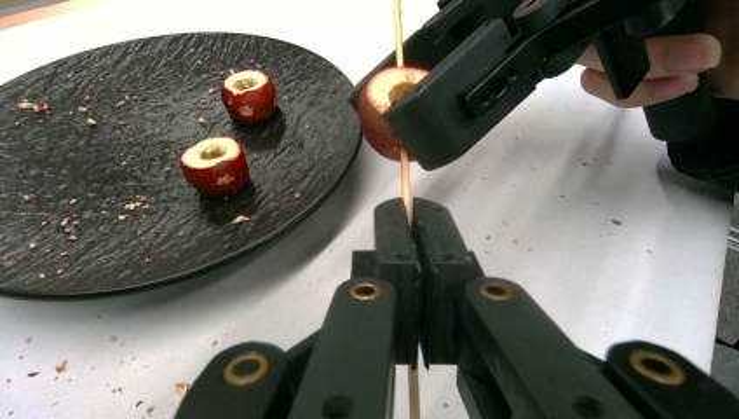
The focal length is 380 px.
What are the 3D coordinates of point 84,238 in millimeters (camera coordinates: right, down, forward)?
(-118, 12, 155)

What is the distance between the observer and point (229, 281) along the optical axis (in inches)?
6.27

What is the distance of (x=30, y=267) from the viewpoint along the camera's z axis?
13.7cm

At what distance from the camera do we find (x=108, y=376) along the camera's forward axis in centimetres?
13.3

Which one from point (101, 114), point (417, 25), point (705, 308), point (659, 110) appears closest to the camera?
point (705, 308)

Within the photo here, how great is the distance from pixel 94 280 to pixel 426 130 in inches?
4.95

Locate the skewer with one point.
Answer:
(400, 34)

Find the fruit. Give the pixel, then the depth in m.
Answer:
[384,96], 0.103 m

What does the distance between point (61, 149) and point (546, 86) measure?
30.5 cm

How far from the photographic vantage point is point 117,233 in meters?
0.159

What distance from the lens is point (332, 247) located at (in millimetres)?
173

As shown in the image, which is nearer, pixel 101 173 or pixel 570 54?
pixel 570 54

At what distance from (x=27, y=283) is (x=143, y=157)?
3.32 inches

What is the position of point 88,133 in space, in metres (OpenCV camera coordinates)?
(-0.155, -0.042, 0.207)

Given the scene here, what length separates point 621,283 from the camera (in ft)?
0.537

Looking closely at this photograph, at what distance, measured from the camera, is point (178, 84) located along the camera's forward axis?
24.1cm

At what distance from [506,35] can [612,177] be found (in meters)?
0.151

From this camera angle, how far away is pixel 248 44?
0.856 feet

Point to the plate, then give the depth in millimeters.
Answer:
(105, 217), 166 millimeters

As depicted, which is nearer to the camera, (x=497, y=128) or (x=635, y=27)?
(x=635, y=27)
